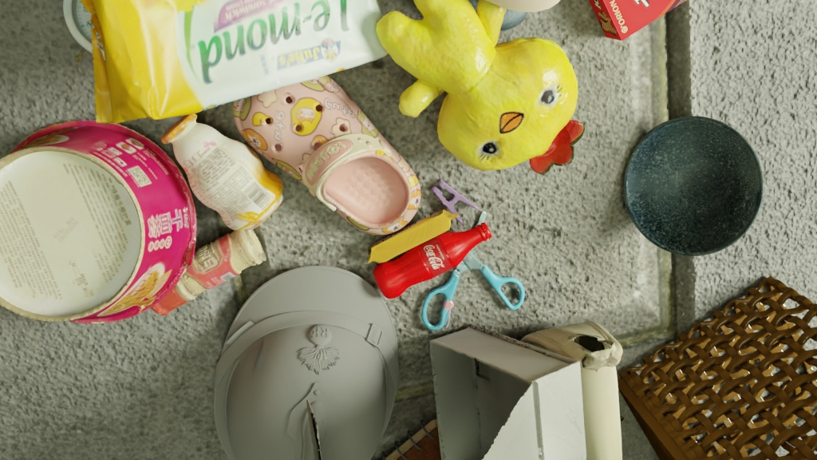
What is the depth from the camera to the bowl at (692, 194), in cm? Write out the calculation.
Edge pixels: (623, 185), (762, 185)
Actual span across the view ~ 14.0 cm
Span in pixels = 762 - 623 = 139 px
Focal length ~ 730 px
Distance = focal length * actual span / span in pixels = 730 * 14.0 / 139 = 73.5 cm
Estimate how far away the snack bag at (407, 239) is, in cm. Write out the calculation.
Edge pixels: (367, 260), (458, 215)
Actual span across the view ~ 9.7 cm
Span in pixels = sqrt((458 - 367)**2 + (260 - 215)**2) = 102 px
Distance = focal length * actual span / span in pixels = 730 * 9.7 / 102 = 69.4 cm
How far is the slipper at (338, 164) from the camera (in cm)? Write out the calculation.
Edge pixels: (259, 93), (409, 221)
Actual span across the view ~ 17.4 cm
Span in pixels = sqrt((409 - 259)**2 + (221 - 93)**2) = 197 px
Distance = focal length * actual span / span in pixels = 730 * 17.4 / 197 = 64.5 cm
